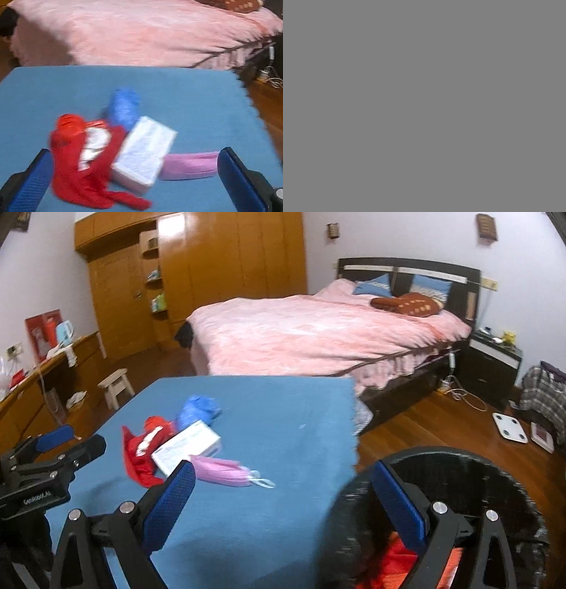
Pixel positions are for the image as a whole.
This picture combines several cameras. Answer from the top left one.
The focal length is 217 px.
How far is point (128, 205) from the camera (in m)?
0.231
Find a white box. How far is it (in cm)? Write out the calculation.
Location: (144, 154)
Endpoints: (122, 145), (163, 165)
Span in the image = sqrt((163 - 122)**2 + (165 - 145)**2) = 46 px
Physical span ~ 5.7 cm
Distance = focal length * physical span / span in the image = 217 * 5.7 / 46 = 26.9 cm
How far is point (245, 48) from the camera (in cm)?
119.8
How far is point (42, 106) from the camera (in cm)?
39.0
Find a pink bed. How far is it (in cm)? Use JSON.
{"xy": [143, 22], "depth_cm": 81.3}
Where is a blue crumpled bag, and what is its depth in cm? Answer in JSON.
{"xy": [124, 108], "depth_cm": 31.9}
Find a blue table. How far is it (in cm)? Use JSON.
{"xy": [171, 96], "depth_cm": 44.0}
